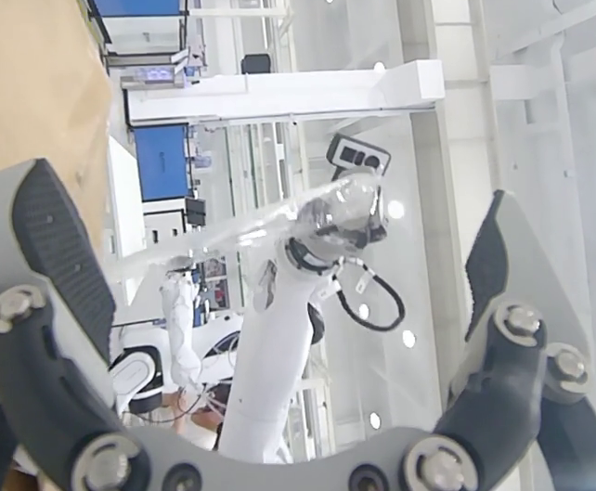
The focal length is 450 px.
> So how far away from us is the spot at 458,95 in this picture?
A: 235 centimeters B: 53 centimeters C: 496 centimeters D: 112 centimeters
C: 496 centimeters
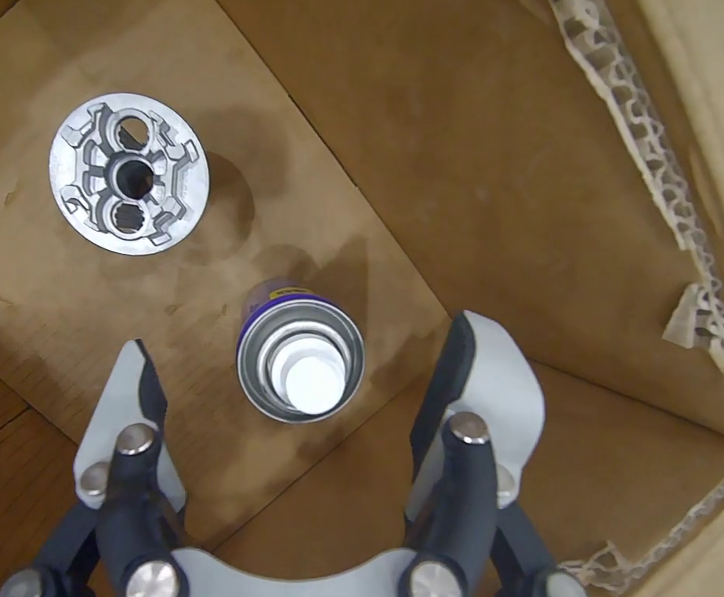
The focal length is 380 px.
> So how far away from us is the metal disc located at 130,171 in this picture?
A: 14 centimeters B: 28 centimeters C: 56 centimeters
A: 14 centimeters
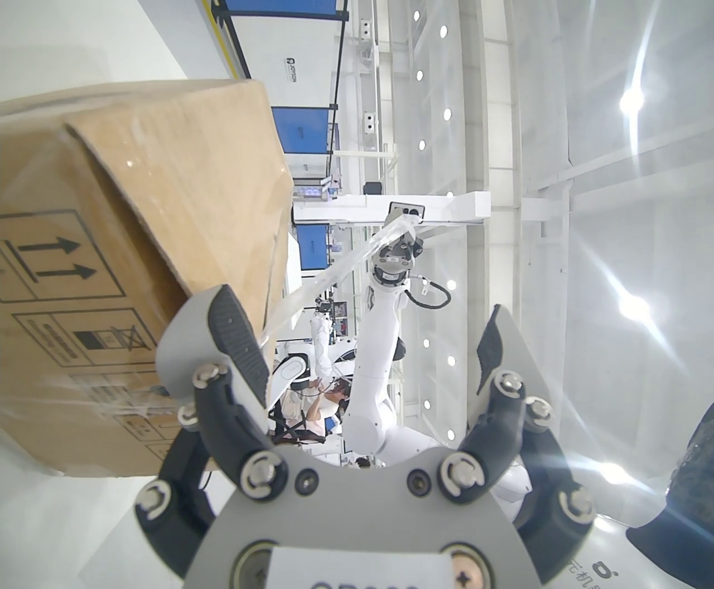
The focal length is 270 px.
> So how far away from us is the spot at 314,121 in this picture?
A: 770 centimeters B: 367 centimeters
B: 367 centimeters
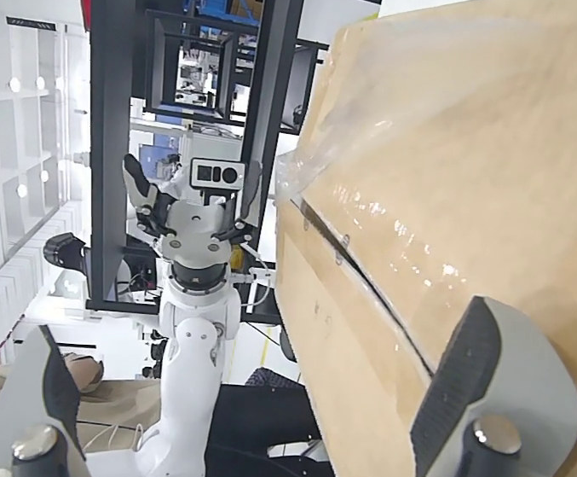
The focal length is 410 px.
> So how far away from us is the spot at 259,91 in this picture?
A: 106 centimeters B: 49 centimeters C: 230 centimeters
A: 106 centimeters
